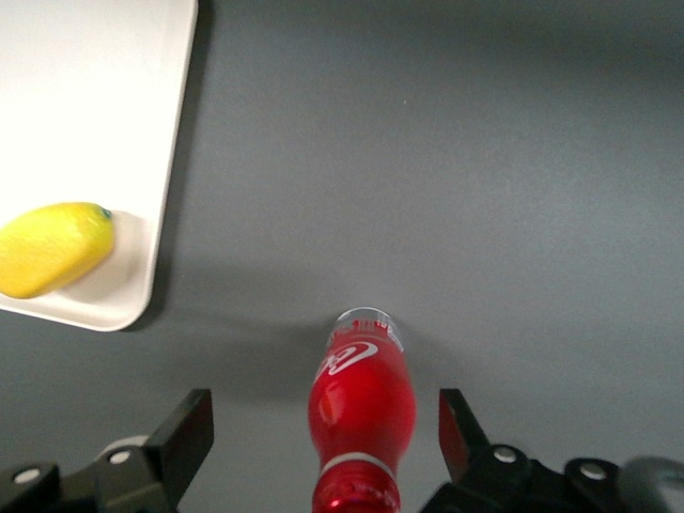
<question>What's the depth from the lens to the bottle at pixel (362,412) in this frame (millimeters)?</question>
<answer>161 mm</answer>
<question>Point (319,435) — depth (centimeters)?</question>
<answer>16.5 cm</answer>
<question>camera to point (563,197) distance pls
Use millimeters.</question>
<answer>285 mm</answer>
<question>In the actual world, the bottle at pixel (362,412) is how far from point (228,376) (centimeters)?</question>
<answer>17.6 cm</answer>
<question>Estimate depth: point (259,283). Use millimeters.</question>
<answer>299 mm</answer>
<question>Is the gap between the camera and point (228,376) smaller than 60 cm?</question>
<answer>Yes</answer>
